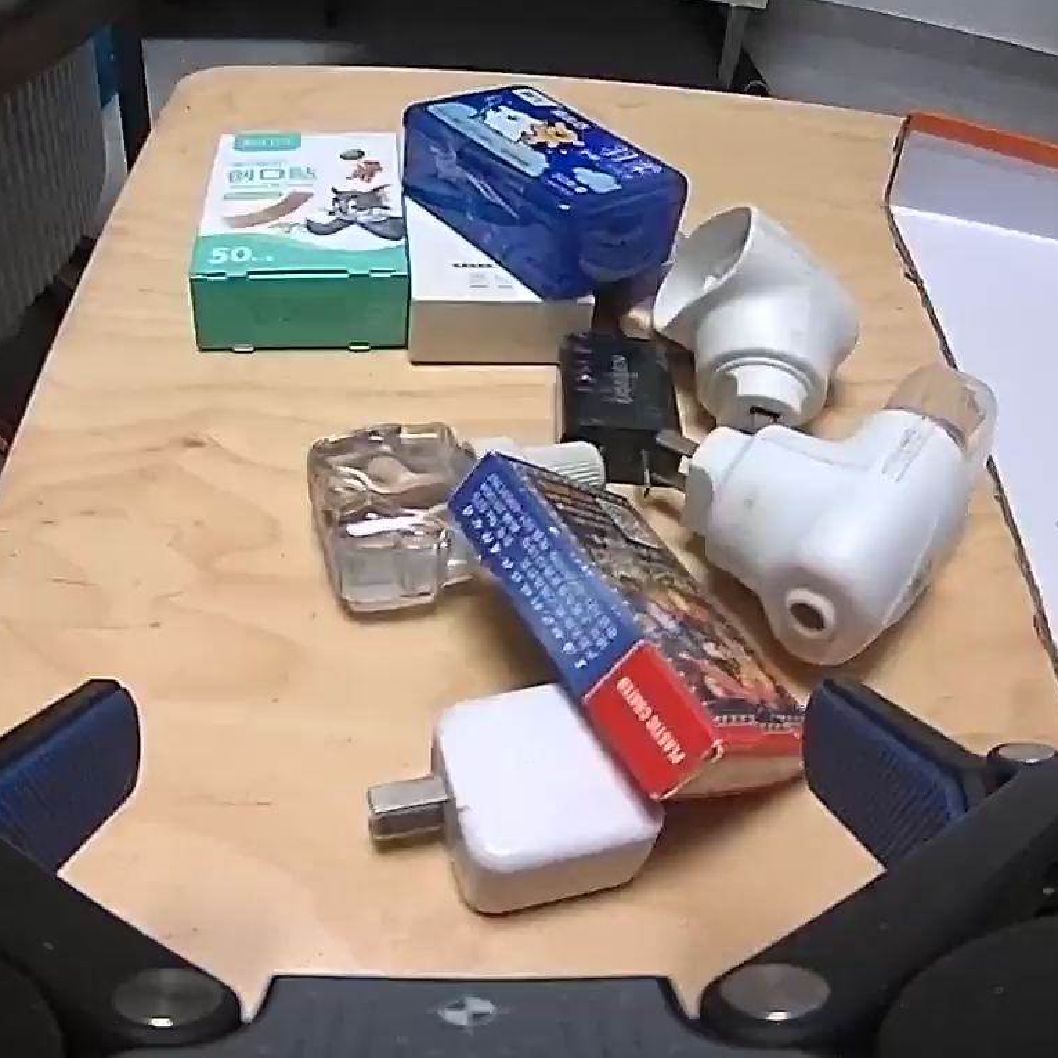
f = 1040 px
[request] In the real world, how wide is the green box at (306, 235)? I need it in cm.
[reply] About 6.8 cm
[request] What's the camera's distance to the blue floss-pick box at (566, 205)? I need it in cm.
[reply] About 30.0 cm
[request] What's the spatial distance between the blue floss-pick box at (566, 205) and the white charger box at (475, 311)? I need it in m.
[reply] About 0.044 m
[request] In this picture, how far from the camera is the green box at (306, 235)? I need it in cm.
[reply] About 32.5 cm
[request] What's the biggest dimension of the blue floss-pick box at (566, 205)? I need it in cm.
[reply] About 10.0 cm
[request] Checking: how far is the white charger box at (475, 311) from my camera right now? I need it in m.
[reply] About 0.319 m
